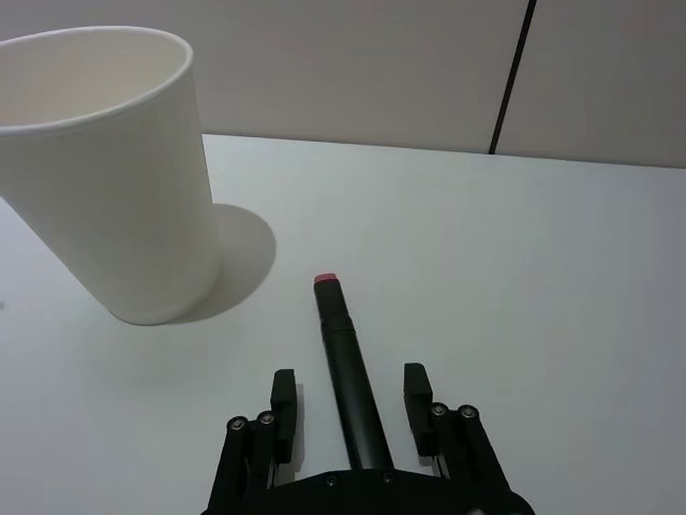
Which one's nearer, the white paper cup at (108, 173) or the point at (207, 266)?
Pretty sure it's the white paper cup at (108, 173).
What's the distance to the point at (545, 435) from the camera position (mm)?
178 mm or so.
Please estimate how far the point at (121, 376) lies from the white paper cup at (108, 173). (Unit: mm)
They're about 111 mm apart.
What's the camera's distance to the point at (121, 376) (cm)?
Close to 20.4 cm.
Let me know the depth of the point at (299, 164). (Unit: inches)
Its depth is about 12.2 in.
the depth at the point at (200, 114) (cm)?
Roughly 33.9 cm.
